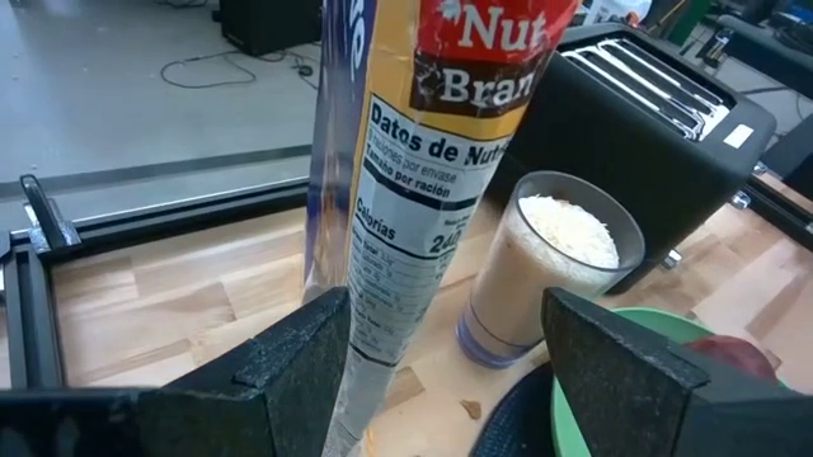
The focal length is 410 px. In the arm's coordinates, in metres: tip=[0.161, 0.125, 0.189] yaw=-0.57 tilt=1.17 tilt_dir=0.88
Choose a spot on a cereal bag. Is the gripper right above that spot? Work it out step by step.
Cereal bag: pixel (432, 191)
Spot straight below the gripper: below the image
Error right in the image ~ -0.016 m
Error up in the image ~ -0.002 m
Image right, in the arm's axes = (cos(yaw), sin(yaw)) = (cos(-0.57), sin(-0.57)) = (0.842, -0.540)
Image up, in the arm's axes = (-sin(yaw), cos(yaw)) = (0.540, 0.842)
Move = error right * image right + error up * image up = -0.016 * (0.842, -0.540) + (-0.002) * (0.540, 0.842) = (-0.015, 0.007) m
Target = tip + move = (0.161, 0.125) + (-0.015, 0.007) = (0.146, 0.132) m
Length of the move = sqrt((-0.015)**2 + 0.007**2) = 0.017 m
Lined up (within 0.02 m)? 0.017 < 0.02, so yes
